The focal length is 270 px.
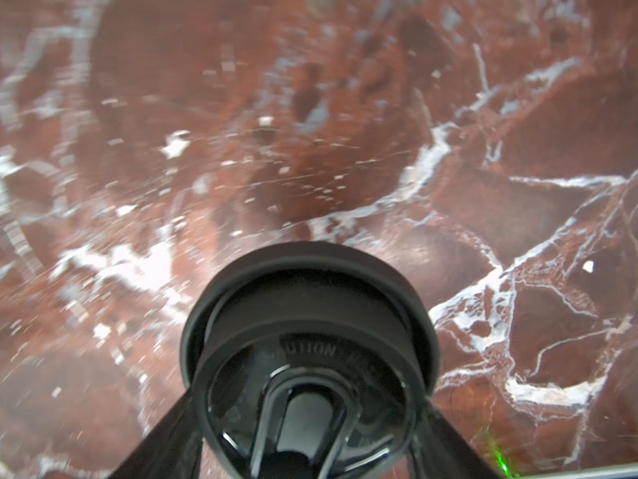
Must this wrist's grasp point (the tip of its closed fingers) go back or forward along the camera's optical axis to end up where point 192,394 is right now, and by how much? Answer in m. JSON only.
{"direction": "back", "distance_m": 0.019}

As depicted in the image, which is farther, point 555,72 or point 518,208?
point 518,208

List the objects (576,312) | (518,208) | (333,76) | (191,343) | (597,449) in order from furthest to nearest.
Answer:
(597,449) → (576,312) → (518,208) → (333,76) → (191,343)

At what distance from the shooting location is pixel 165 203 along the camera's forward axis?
0.501 feet

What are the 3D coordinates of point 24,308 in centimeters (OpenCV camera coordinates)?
(-21.2, 4.6, 17.8)

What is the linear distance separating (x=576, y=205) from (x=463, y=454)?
152 millimetres

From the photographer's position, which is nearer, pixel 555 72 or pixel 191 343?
pixel 191 343

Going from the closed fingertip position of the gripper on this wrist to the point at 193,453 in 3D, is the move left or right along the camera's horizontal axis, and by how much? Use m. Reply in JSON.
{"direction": "left", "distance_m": 0.032}

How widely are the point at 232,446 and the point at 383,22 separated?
16.9 cm

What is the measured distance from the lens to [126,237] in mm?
160

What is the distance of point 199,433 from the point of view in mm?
81

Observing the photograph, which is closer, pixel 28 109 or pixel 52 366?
pixel 28 109

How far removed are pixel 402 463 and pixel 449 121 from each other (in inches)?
9.83

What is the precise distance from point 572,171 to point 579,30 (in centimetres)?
5.9

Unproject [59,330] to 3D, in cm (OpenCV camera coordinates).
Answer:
(-19.2, 6.3, 18.5)

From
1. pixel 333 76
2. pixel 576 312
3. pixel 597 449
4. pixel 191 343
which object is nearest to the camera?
pixel 191 343

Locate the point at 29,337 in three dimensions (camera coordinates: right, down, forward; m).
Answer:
(-0.218, 0.068, 0.187)

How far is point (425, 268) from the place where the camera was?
168 millimetres

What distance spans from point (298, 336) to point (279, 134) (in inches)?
4.08

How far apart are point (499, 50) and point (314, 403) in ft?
0.52

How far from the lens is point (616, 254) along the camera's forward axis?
166mm

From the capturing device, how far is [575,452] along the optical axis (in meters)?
0.22

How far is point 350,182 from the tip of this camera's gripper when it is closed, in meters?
0.10

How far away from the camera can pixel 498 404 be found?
207 mm

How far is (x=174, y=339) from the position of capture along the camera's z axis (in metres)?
0.19

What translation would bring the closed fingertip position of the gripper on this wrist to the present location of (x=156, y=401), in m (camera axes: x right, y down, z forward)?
(-0.126, 0.071, 0.114)

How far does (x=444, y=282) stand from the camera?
0.563 ft
